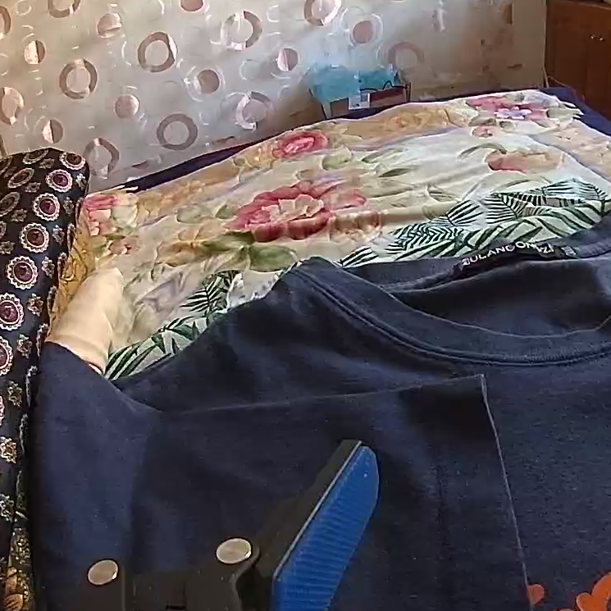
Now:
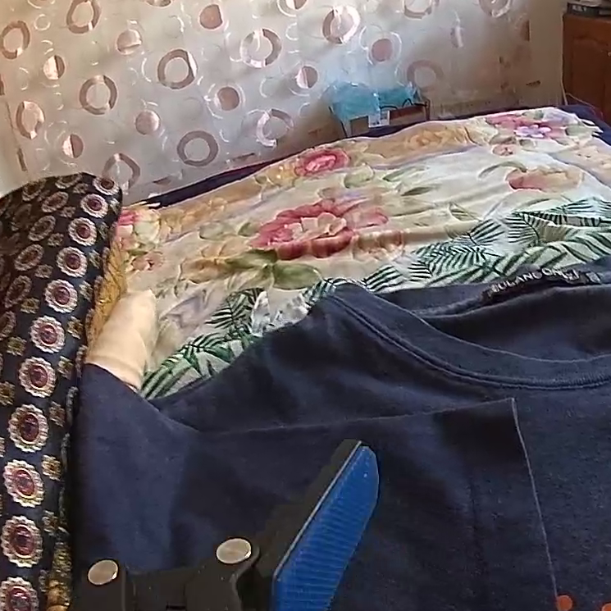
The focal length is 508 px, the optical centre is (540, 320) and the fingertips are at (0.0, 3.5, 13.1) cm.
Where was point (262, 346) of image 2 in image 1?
[226, 322]
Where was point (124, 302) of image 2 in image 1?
[90, 280]
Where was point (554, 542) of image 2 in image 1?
[525, 527]
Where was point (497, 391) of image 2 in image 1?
[466, 367]
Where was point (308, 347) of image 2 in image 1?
[273, 323]
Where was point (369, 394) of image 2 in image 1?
[334, 371]
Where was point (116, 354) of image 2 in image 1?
[78, 333]
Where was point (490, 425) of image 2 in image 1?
[458, 403]
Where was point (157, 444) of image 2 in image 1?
[118, 424]
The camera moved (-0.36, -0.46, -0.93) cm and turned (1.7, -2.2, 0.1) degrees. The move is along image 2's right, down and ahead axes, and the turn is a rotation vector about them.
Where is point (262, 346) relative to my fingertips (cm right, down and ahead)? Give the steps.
Match in image 1: (226, 322)
Lens distortion: too large to triangulate
Estimated depth: about 20.6 cm
Right of the camera: about -12.6 cm
Down from the camera: about 1.2 cm
Offset = (right, down, depth) - fingertips = (-12.6, 1.2, 20.6) - (0.0, 3.5, 13.1) = (-12.6, -2.3, 7.5) cm
Between the fingers? no
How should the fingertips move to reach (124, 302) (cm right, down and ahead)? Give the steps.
Match in image 1: (90, 280)
Lens distortion: too large to triangulate
Estimated depth: about 19.4 cm
Right of the camera: about -21.2 cm
Down from the camera: about -1.0 cm
Offset = (right, down, depth) - fingertips = (-21.2, -1.0, 19.4) - (0.0, 3.5, 13.1) = (-21.2, -4.5, 6.3) cm
Between the fingers? no
